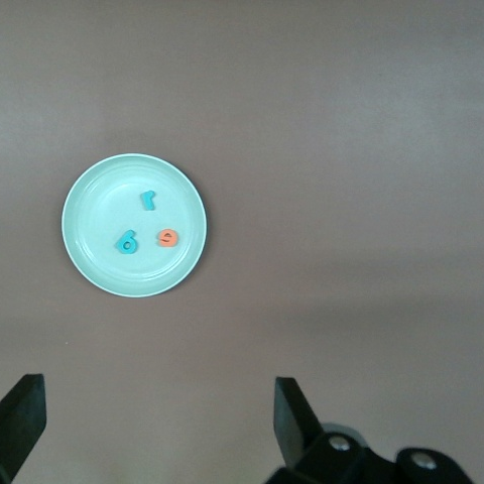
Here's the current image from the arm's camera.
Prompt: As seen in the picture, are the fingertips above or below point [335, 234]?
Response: The fingertips appear below point [335, 234] in the picture.

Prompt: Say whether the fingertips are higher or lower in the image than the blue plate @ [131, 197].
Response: The fingertips are lower in the image.

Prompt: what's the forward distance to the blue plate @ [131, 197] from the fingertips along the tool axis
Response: Approximately 39.7cm.

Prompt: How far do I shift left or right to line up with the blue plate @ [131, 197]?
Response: Best guess: 6.6cm to the left.

